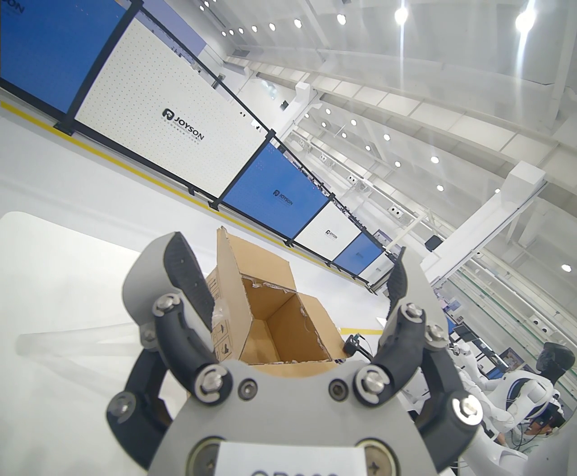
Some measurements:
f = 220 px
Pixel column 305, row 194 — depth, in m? It's roughly 3.348 m from the lens.
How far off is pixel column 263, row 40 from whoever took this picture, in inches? Somewhere near 387.9 in.
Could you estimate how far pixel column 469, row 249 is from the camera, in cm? 670.7 cm from the camera.
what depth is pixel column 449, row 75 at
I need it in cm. 731.9 cm from the camera.
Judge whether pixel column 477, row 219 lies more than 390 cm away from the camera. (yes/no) Yes.
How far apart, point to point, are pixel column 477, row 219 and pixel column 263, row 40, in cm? 1195.7 cm or so.
